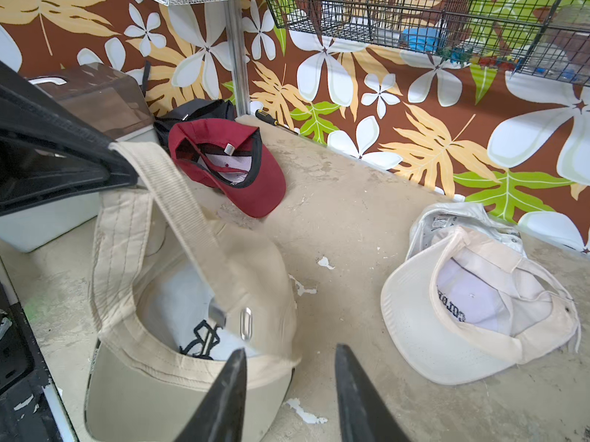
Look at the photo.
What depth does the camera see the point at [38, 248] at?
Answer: The point at [38, 248] appears at a camera distance of 46.1 centimeters.
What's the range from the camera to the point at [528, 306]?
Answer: The range from the camera to the point at [528, 306] is 40.5 centimeters.
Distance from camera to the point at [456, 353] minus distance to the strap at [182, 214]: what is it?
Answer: Along the optical axis, the point at [456, 353] is offset behind the strap at [182, 214] by 22.3 centimeters.
